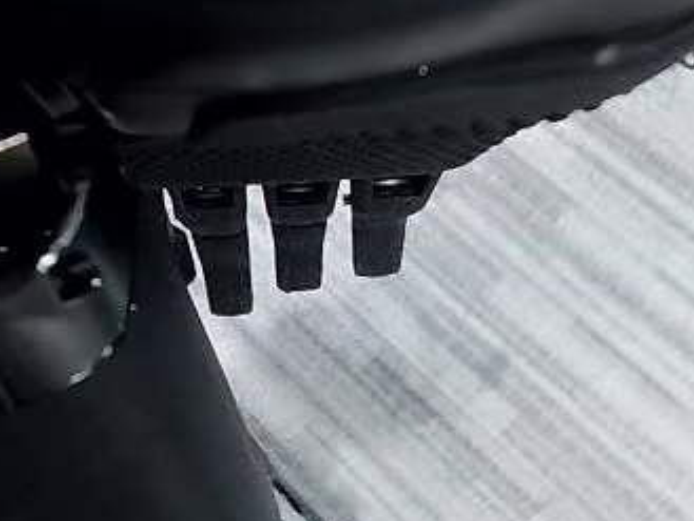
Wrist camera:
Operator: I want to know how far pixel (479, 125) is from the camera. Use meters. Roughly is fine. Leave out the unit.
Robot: 0.07
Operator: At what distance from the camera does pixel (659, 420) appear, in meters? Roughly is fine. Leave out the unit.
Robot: 0.64
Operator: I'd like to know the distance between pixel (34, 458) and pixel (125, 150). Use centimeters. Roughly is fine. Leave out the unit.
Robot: 3
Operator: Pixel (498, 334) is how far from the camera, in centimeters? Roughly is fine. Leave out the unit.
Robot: 65
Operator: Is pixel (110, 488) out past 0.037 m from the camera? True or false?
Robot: True.
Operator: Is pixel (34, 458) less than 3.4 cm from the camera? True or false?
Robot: False.
